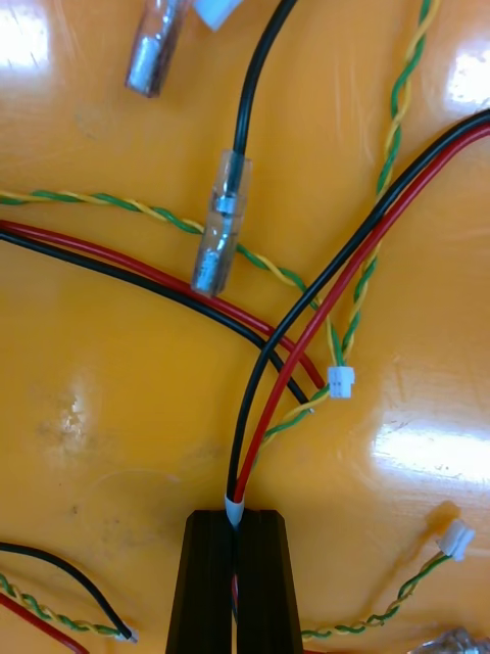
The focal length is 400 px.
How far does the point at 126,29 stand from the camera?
0.06 meters

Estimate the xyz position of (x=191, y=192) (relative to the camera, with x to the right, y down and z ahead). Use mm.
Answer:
(-8, -23, 70)

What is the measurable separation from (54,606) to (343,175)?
5.27 inches

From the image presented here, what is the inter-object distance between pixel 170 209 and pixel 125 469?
6.1 cm

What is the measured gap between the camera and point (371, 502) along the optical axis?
9.7 centimetres

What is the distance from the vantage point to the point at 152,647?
12.1 centimetres

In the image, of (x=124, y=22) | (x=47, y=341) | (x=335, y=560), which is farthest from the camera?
(x=335, y=560)

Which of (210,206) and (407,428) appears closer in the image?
(210,206)

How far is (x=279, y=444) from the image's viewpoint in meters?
0.09

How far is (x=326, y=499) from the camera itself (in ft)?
0.32

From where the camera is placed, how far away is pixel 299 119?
2.57 inches

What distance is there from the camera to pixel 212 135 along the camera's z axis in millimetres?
66

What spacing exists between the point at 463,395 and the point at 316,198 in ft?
0.17

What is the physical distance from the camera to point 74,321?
0.261 feet

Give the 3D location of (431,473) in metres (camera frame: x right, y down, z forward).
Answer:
(0.046, 0.034, 0.094)

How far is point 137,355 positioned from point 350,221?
0.159 feet

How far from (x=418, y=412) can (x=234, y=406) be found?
4.0cm

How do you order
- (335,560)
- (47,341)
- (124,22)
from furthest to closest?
(335,560)
(47,341)
(124,22)

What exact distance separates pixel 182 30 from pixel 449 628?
0.16m

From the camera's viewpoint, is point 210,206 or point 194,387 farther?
point 194,387

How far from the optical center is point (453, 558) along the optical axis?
100mm

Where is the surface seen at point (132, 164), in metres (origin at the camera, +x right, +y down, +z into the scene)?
(-0.018, -0.028, 0.068)

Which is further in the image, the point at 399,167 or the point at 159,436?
the point at 159,436
